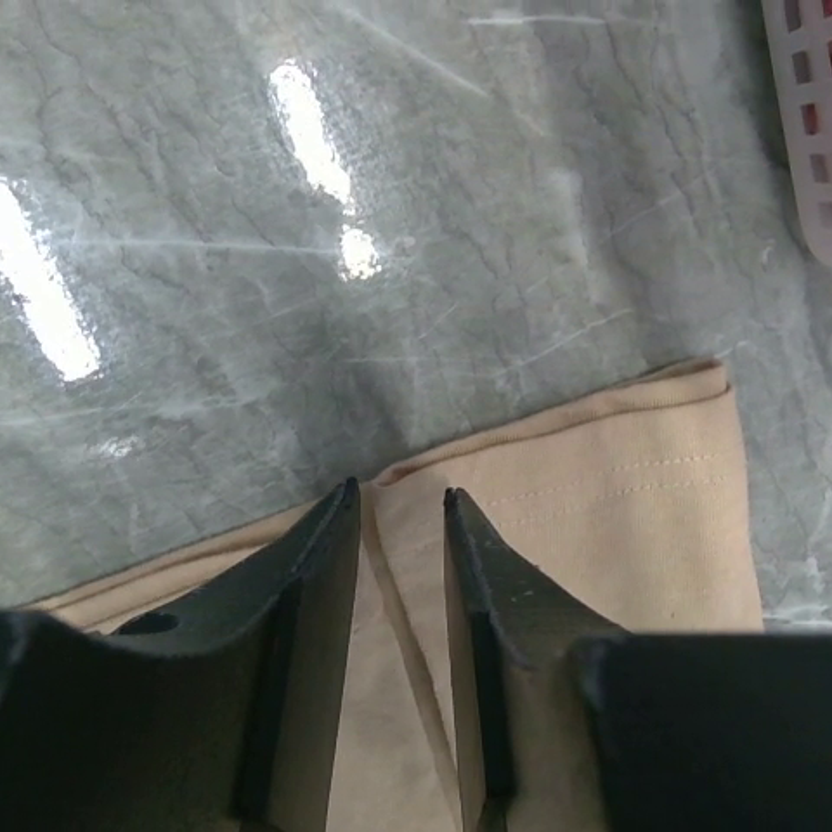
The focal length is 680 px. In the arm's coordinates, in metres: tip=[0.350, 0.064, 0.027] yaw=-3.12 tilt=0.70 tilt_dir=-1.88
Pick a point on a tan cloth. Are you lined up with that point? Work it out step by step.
Tan cloth: pixel (616, 486)
Where the gripper would land if lowered straight down: (387, 480)
Gap right in the image: about 0.061 m
Gap up in the image: about -0.006 m
Image right, in the arm's axes = (cos(yaw), sin(yaw)) = (cos(-3.12), sin(-3.12)) = (-1.000, -0.022)
Image up, in the arm's axes = (-sin(yaw), cos(yaw)) = (0.022, -1.000)
Move = gap right * image right + gap up * image up = 0.061 * (-1.000, -0.022) + (-0.006) * (0.022, -1.000) = (-0.061, 0.005) m
Target = tip + move = (0.350, 0.064) + (-0.061, 0.005) = (0.289, 0.069) m
Length of the move = sqrt((-0.061)^2 + 0.005^2) = 0.061 m
Lined up (within 0.02 m)? 0.061 >= 0.02, so no
